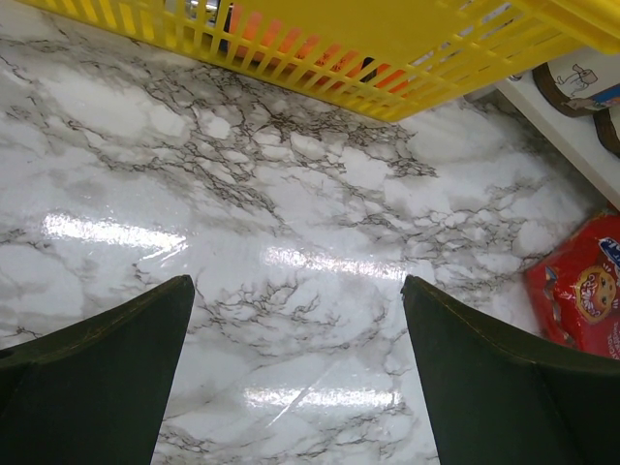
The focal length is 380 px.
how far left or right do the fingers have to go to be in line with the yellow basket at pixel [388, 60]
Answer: right 6.6 cm
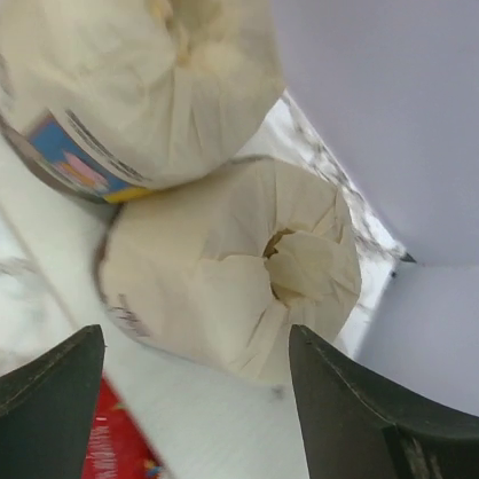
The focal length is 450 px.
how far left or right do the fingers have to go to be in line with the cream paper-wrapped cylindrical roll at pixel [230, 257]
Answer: right 1.5 cm
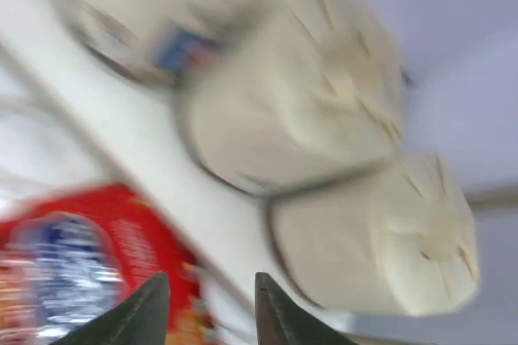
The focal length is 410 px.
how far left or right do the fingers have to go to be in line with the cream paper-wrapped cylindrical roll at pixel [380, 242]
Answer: right 9.9 cm
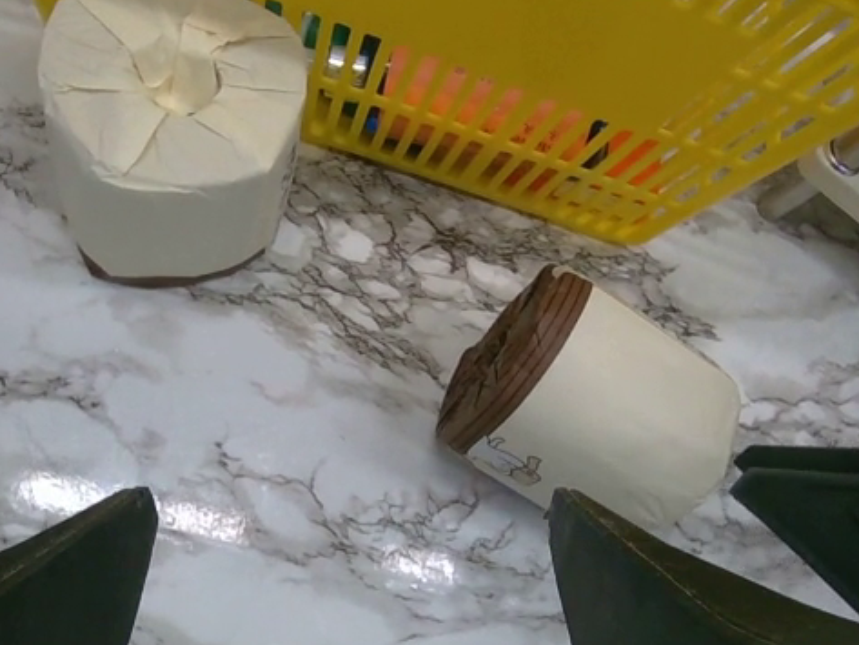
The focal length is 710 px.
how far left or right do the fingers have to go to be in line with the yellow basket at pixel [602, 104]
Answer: right 11.5 cm
